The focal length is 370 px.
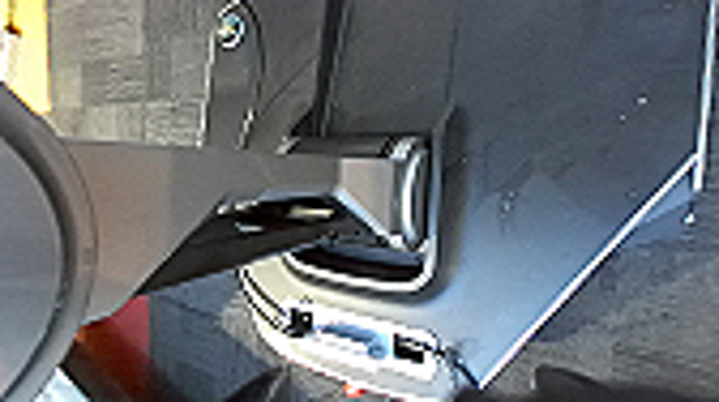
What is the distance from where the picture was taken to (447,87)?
468 millimetres

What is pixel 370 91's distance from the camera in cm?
52.5

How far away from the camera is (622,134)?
36.0cm

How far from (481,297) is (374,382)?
0.17 m

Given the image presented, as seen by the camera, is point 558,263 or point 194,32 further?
point 194,32

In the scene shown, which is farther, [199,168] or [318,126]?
[318,126]

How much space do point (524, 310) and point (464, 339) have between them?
74 millimetres

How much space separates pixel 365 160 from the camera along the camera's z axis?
12.91 inches

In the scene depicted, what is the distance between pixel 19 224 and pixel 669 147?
0.46 m

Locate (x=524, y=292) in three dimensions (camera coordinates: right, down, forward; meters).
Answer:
(0.184, 0.094, 0.395)

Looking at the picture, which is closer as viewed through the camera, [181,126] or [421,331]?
[421,331]

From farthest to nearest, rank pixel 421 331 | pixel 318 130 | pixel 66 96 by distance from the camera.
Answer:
pixel 66 96 > pixel 318 130 > pixel 421 331

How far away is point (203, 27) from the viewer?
1.01 meters

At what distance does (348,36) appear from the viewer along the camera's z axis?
1.830 feet

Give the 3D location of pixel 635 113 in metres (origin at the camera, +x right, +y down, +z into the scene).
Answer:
(0.272, -0.086, 0.355)

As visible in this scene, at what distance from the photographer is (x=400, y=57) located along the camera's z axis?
1.676 feet

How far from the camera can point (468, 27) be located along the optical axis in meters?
0.44

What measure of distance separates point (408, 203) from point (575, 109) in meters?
0.20

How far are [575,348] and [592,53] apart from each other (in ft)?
1.70

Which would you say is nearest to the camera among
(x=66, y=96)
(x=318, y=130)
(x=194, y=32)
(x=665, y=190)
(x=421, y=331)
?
(x=665, y=190)

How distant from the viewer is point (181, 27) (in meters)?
1.05

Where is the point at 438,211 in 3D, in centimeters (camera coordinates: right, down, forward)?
(9.8, 0.9, 41.4)

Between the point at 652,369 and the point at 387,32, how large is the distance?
26.58 inches
